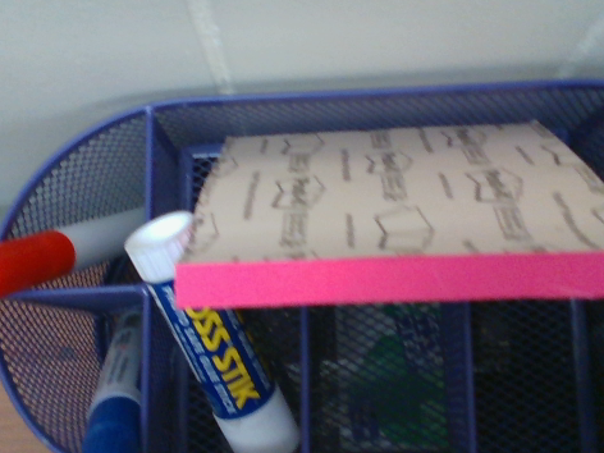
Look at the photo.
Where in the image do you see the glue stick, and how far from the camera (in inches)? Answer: (x=218, y=356), 8 in
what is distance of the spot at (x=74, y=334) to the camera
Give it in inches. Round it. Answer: ~10 in.
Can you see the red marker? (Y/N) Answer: Y.
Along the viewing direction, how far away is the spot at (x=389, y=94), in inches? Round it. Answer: ~9 in.
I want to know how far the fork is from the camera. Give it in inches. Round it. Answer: Can't see any fork.
